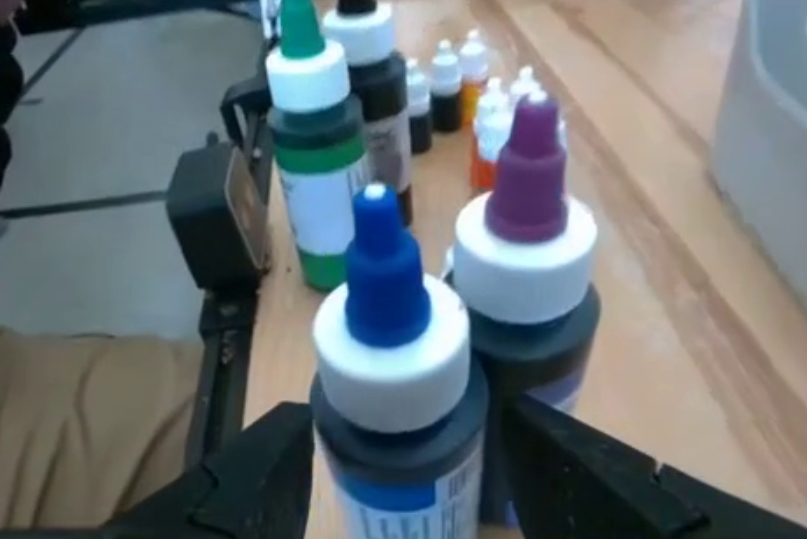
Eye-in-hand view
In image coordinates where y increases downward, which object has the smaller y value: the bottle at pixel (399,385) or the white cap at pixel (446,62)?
the white cap
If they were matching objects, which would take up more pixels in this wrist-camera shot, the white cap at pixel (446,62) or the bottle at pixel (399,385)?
the bottle
